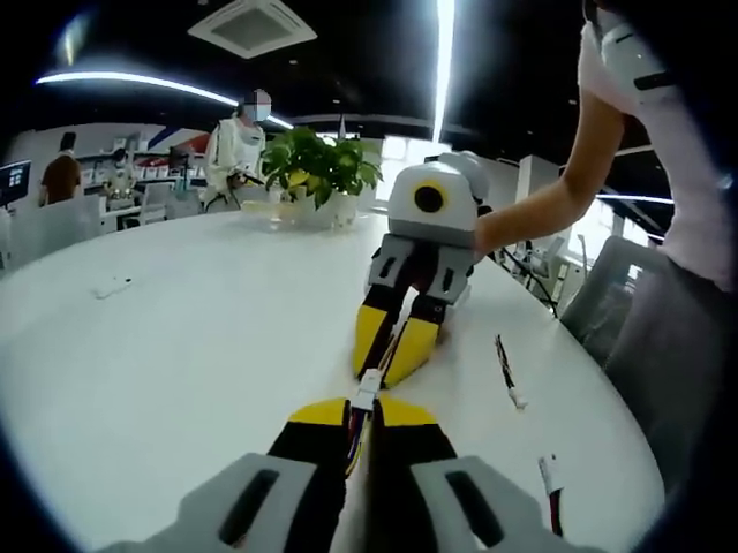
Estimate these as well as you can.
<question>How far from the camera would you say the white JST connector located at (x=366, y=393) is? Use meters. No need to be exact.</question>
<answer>It's about 0.13 m away.</answer>
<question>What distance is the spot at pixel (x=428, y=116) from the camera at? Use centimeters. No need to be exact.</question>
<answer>Estimated at 376 cm.</answer>
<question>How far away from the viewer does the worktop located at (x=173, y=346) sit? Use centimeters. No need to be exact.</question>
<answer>The worktop located at (x=173, y=346) sits about 14 cm away.</answer>
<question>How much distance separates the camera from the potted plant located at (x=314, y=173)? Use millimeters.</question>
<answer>Looks like 587 mm.</answer>
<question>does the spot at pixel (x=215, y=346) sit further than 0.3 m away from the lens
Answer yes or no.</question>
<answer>No.</answer>
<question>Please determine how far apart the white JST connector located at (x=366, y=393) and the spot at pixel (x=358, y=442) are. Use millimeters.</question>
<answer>Looks like 33 mm.</answer>
